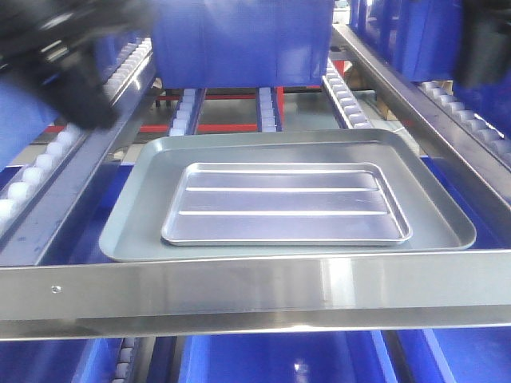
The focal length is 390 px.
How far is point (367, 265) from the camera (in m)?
0.337
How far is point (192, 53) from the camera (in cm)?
73.9
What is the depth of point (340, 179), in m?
0.475
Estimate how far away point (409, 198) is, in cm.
44.1
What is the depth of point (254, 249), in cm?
36.6
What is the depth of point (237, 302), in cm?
35.8
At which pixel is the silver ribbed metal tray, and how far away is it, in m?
(211, 203), 0.433 m
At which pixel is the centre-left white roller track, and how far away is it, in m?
(185, 119), 0.678 m
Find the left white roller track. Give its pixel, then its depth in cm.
(65, 140), 61.3 cm
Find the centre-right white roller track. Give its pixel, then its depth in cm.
(348, 113), 68.2 cm
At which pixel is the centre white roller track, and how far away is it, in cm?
(267, 104), 73.6 cm
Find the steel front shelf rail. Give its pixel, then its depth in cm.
(351, 292), 35.3 cm
